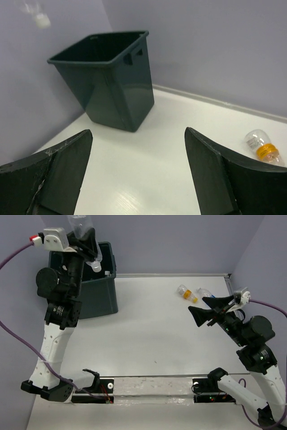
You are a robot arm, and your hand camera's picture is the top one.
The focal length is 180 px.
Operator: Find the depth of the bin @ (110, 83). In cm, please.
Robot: The camera is 57.2 centimeters from the bin @ (110, 83).
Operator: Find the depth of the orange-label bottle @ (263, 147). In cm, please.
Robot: The camera is 51.5 centimeters from the orange-label bottle @ (263, 147).
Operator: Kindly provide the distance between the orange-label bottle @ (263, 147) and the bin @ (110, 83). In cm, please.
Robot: 50.2 centimeters
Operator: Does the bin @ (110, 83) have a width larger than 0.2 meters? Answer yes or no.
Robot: yes
